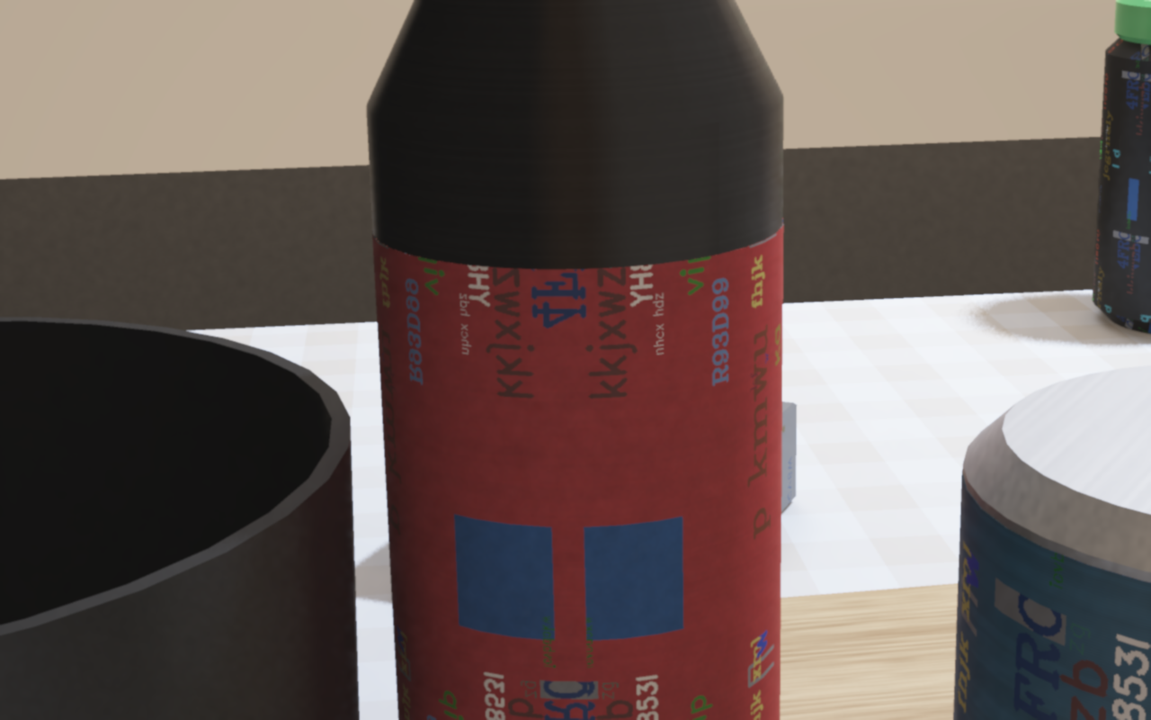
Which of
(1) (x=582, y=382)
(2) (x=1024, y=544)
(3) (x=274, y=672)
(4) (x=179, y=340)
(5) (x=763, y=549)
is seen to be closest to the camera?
(2) (x=1024, y=544)

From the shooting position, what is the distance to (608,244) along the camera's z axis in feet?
0.93

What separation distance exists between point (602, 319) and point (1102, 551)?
0.12 metres

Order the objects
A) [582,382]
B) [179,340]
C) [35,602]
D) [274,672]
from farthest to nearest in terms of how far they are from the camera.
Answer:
1. [35,602]
2. [179,340]
3. [582,382]
4. [274,672]

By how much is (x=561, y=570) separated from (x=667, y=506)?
0.02m

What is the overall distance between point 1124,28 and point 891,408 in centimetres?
17.2

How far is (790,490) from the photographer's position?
532mm

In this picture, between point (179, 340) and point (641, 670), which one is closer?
point (641, 670)

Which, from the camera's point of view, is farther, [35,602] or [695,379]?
[35,602]

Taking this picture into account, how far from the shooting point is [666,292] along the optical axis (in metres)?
0.29

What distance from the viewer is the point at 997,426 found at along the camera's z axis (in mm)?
209

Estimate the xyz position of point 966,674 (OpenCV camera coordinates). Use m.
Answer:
(0.042, 0.034, 0.206)

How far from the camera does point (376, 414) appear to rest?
0.62 metres

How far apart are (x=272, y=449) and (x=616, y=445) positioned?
8.0cm

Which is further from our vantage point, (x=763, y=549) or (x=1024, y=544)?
(x=763, y=549)

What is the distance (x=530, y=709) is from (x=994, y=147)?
470.5cm

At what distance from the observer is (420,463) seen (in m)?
0.30

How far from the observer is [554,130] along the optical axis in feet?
0.92

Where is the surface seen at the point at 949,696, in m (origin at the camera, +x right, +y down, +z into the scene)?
(0.081, 0.073, 0.417)

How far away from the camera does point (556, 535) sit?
11.67 inches

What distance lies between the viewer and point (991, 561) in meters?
0.20

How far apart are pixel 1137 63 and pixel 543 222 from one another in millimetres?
444

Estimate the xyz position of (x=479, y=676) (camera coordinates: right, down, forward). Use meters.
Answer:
(-0.015, 0.051, 0.308)
